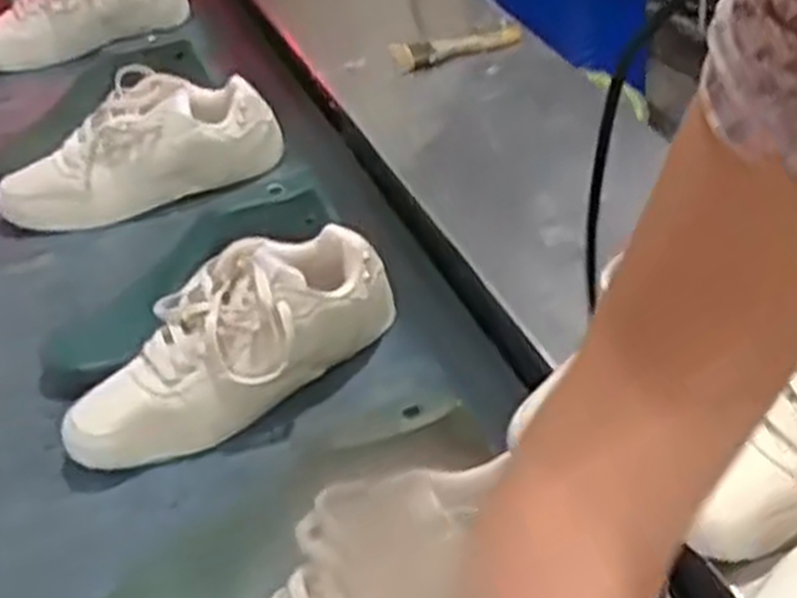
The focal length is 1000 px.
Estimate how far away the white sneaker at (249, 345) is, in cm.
75.5
